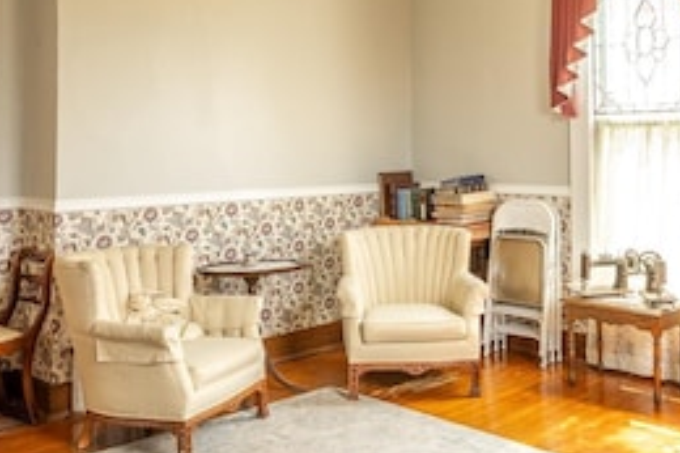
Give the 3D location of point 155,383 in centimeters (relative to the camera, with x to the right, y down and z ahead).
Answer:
(-77, 65, 354)

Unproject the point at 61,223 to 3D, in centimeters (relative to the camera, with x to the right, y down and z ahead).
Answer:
(-142, -4, 420)

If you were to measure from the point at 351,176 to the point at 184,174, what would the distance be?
1.34 meters

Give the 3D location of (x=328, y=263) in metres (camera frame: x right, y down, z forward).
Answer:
(-0.07, 0.23, 5.48)

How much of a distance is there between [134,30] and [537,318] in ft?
9.68

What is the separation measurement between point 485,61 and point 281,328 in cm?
226

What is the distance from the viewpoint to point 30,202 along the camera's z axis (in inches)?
173

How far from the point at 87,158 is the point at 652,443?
312 centimetres

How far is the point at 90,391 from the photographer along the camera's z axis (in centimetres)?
374

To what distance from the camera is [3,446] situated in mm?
3874

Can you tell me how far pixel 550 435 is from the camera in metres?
3.75

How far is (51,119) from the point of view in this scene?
4176 mm

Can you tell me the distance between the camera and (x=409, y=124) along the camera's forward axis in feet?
19.4

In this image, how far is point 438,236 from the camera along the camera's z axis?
470 cm

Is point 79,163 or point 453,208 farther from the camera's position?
point 453,208

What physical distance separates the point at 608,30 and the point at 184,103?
2606 mm

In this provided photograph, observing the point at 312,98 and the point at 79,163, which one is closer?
the point at 79,163

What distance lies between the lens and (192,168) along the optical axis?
15.4ft

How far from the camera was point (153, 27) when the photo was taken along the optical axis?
445cm

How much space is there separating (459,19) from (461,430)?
9.67ft

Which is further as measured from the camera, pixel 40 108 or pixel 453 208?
pixel 453 208
